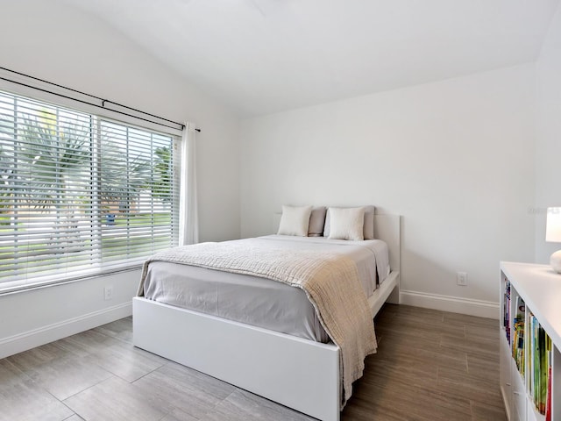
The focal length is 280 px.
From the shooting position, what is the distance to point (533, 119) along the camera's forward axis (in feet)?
8.09

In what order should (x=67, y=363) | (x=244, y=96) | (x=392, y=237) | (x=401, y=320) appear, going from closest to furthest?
(x=67, y=363) → (x=401, y=320) → (x=392, y=237) → (x=244, y=96)

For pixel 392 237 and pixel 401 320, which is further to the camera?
pixel 392 237

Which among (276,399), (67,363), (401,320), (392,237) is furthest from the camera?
(392,237)

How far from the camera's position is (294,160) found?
371cm

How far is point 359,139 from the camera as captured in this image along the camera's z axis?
3250 mm

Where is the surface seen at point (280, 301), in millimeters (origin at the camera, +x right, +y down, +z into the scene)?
(-2, 472, 1477)

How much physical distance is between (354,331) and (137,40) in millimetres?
3167

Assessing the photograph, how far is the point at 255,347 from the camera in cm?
151

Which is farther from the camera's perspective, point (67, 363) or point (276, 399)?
point (67, 363)

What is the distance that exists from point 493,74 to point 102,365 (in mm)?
3898

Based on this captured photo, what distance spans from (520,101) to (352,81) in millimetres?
1494

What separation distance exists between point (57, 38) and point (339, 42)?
2.29 metres

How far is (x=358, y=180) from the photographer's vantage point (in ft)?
10.7

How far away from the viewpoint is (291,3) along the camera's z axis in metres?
2.18

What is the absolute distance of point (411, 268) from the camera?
9.77 feet

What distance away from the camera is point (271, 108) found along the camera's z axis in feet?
12.3

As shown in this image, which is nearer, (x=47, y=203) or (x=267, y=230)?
(x=47, y=203)

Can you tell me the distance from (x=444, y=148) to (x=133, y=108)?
10.1 feet

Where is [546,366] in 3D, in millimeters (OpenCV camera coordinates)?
(808, 473, 862)

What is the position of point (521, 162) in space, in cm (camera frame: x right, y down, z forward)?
(213, -42, 250)

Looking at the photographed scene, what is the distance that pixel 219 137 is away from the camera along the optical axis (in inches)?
148

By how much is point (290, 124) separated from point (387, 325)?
2.60 metres
